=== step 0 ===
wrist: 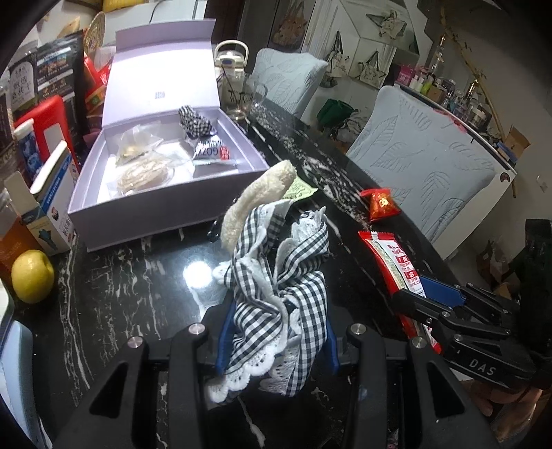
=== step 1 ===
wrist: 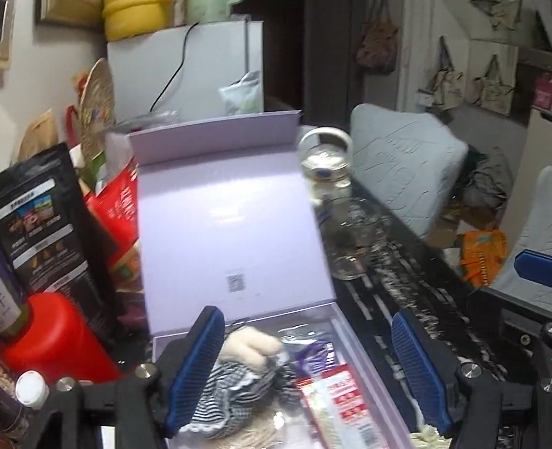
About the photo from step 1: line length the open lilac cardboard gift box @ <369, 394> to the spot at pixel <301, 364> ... 3.2 in
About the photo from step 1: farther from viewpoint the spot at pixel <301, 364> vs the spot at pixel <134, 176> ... the spot at pixel <134, 176>
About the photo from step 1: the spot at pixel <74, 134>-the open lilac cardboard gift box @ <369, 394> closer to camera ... the open lilac cardboard gift box @ <369, 394>
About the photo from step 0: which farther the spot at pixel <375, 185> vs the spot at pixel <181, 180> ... the spot at pixel <375, 185>
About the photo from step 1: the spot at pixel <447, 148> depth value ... 20.5 in
